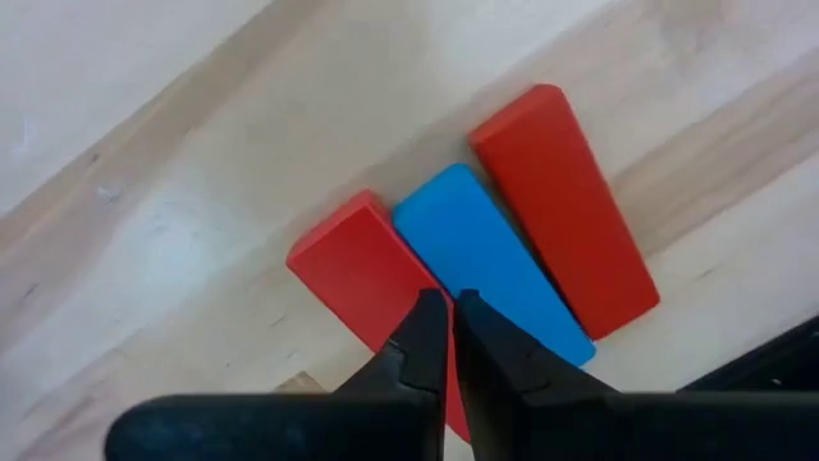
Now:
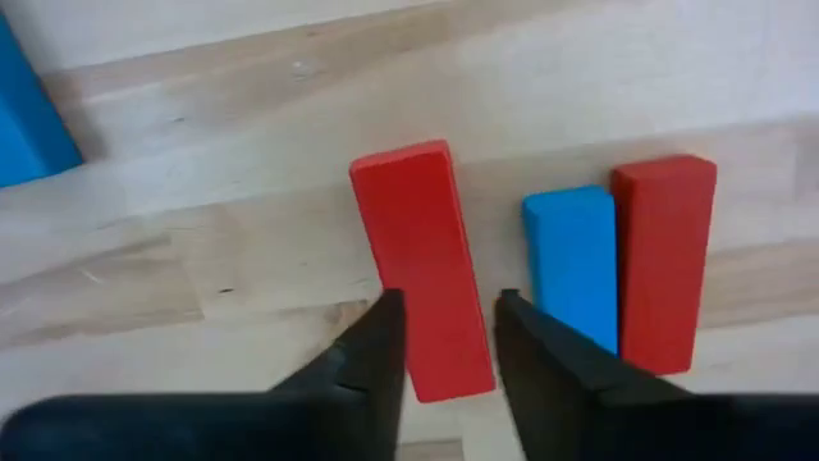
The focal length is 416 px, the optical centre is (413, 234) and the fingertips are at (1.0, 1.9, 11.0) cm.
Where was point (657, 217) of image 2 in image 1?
[527, 168]
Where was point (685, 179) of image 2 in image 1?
[532, 117]
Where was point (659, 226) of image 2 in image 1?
[535, 176]
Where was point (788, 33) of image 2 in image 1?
out of view
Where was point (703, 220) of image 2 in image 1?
[579, 149]
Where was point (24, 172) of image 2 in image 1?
out of view
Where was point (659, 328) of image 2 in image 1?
[602, 277]
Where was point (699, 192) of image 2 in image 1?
[556, 123]
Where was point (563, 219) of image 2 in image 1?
[436, 214]
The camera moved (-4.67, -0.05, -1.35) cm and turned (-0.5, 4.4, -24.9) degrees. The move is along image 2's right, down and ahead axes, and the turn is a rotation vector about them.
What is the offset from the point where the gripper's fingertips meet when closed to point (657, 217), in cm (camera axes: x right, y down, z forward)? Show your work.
Same point in image 1: (527, 168)
Lens distortion: small
With the camera's turn undone = (527, 168) rotated by (0.5, -4.4, 24.9) degrees = (512, 212)
Shift in x = 512 − 657 = -145 px
Pixels from centre = 512 − 413 = 99 px
Depth = (focal length × move right − pixels from centre × move ahead) / shift = (416 × (-4.67) − 99 × (-1.35)) / (-145) = (-1942.72 − (-133.65)) / (-145) = -1809.07 / (-145) = 12.5 cm
Right of the camera = (x − centre x) × depth / focal length = (657 − 413) × 12.5 / 416 = 7.3 cm
Down from the camera = (y − centre y) × depth / focal length = (217 − 234) × 12.5 / 416 = -0.5 cm
From the fingertips = (right, down, depth) − fingertips = (7.3, -0.5, 12.5) − (1.0, 1.9, 11.0) = (6.3, -2.4, 1.5) cm
Between the fingers? no
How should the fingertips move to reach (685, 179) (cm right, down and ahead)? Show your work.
Same point in image 1: (532, 117)
Lens distortion: small
With the camera's turn undone = (532, 117) rotated by (0.5, -4.4, 24.9) degrees = (537, 169)
Shift in x = 537 − 685 = -148 px
Pixels from centre = 537 − 413 = 124 px
Depth = (focal length × move right − pixels from centre × move ahead) / shift = (416 × (-4.67) − 124 × (-1.35)) / (-148) = (-1942.72 − (-167.4)) / (-148) = -1775.32 / (-148) = 12.0 cm
Right of the camera = (x − centre x) × depth / focal length = (685 − 413) × 12.0 / 416 = 7.8 cm
Down from the camera = (y − centre y) × depth / focal length = (179 − 234) × 12.0 / 416 = -1.6 cm
From the fingertips = (right, down, depth) − fingertips = (7.8, -1.6, 12.0) − (1.0, 1.9, 11.0) = (6.8, -3.5, 1.0) cm
Between the fingers? no
